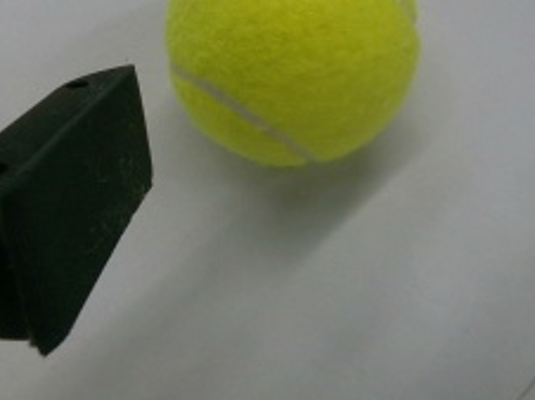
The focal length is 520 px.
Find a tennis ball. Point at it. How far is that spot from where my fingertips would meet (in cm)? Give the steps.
Where the fingertips would meet: pixel (366, 112), depth ~ 10.8 cm
Tennis ball: pixel (292, 43), depth ~ 10.6 cm
Ahead = object depth - fingertip depth = 10.6 - 10.8 = -0.2 cm
Right of the fingertips ~ -1.5 cm
Down from the fingertips ~ -1.4 cm
Distance = sqrt(ahead**2 + right**2 + down**2) = sqrt((-0.2)**2 + (-1.5)**2 + (-1.4)**2) = 2.1 cm
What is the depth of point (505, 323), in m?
0.14
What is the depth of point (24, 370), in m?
0.12
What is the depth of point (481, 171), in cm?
16.4
